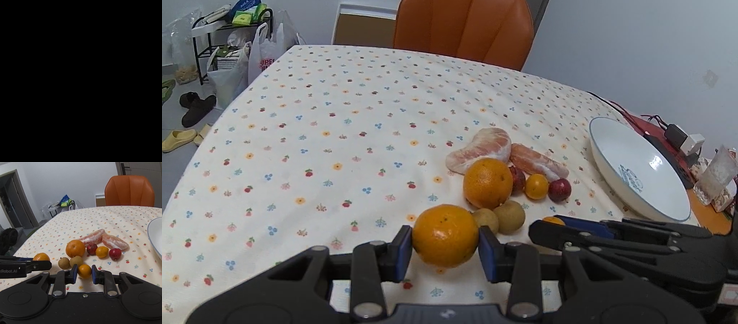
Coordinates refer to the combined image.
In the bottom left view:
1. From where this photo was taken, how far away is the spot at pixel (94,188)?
158.9 cm.
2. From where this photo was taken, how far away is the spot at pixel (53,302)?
4.7 cm.
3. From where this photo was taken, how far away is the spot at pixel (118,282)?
8.2 cm.
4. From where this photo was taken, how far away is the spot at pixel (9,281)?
19.8 cm.
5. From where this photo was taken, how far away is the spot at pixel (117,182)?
70.6 cm.
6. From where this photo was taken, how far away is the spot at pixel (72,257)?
19.4 cm.
